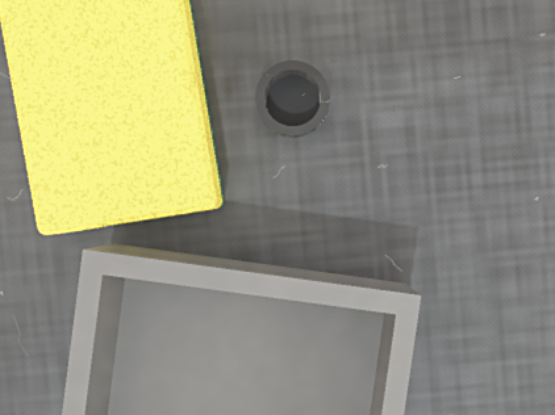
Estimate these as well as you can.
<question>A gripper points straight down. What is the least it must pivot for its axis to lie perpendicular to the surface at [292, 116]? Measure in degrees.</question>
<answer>Approximately 0 deg.</answer>
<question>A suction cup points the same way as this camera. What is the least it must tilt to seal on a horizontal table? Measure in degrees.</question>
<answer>Approximately 2 deg.</answer>
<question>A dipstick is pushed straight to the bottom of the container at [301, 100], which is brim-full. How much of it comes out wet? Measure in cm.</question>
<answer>Approximately 1.2 centimeters.</answer>
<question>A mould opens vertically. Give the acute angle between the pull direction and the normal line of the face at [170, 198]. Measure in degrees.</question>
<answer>Approximately 0 deg.</answer>
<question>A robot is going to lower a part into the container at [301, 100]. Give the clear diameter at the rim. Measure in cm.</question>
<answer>Approximately 2.3 centimeters.</answer>
